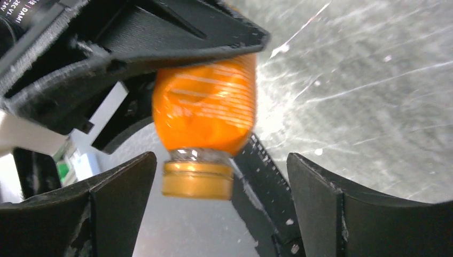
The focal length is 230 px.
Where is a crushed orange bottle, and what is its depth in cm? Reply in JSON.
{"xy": [205, 93], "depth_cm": 12.2}
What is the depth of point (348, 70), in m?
0.336
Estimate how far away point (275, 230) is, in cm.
40.2
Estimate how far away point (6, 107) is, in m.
0.098
